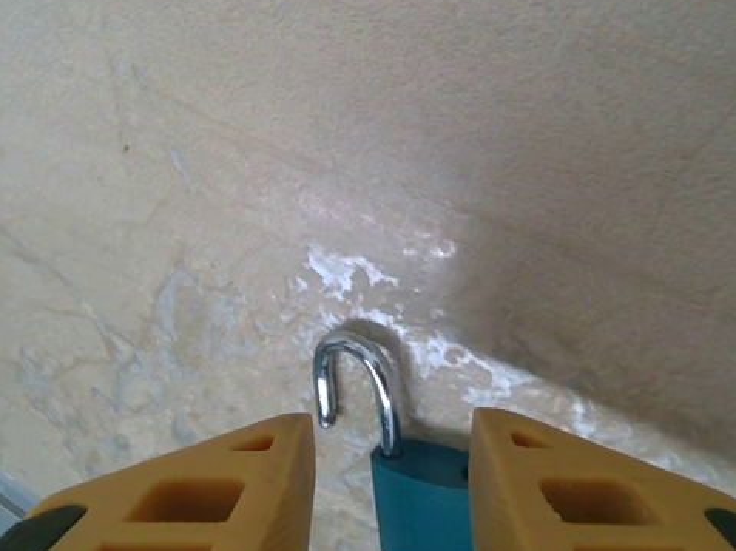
From fingertips to the padlock near column 422, row 510, what's the distance?
Answer:
3.2 cm.
